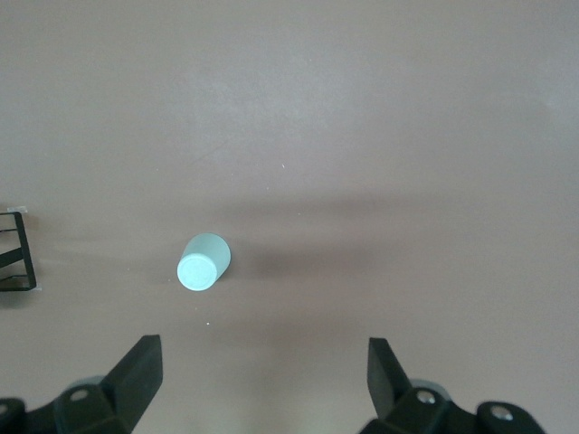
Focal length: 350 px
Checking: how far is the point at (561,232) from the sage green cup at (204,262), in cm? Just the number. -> 57.6
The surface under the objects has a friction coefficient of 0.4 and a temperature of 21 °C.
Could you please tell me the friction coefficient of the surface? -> The surface's friction coefficient is 0.4.
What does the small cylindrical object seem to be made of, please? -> Probably plastic
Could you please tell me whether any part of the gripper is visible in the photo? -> Yes, both of the gripper's fingers are visible.
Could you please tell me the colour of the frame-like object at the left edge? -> Black
